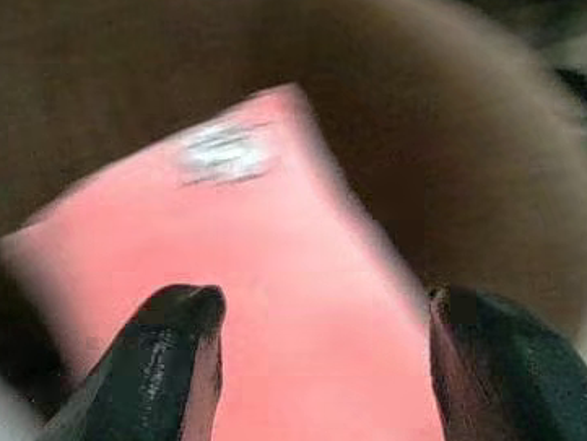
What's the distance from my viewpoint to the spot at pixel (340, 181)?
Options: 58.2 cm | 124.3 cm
58.2 cm
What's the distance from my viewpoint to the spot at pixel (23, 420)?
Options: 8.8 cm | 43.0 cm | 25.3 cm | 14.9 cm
43.0 cm
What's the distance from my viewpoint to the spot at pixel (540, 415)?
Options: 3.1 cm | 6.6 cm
6.6 cm
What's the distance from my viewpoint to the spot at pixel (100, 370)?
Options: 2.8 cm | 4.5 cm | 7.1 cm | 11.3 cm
7.1 cm
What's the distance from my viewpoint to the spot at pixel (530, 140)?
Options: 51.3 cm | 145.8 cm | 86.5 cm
51.3 cm
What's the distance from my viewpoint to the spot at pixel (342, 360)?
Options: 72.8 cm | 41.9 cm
41.9 cm
